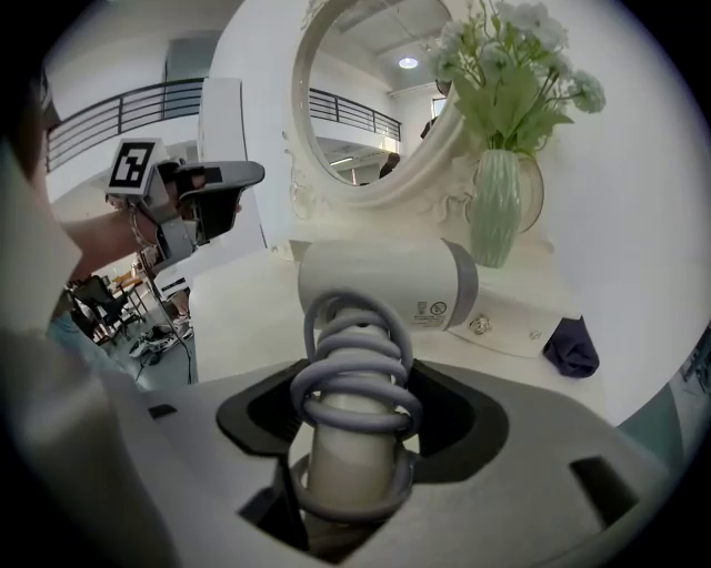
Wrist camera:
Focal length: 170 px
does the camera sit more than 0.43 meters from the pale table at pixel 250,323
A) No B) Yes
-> A)
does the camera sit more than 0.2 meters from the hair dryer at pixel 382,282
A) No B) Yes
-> A)
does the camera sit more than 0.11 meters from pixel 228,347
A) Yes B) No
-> A)
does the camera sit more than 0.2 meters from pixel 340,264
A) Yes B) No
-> B)
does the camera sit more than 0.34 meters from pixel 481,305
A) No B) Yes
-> A)
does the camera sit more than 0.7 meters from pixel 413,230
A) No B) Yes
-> A)
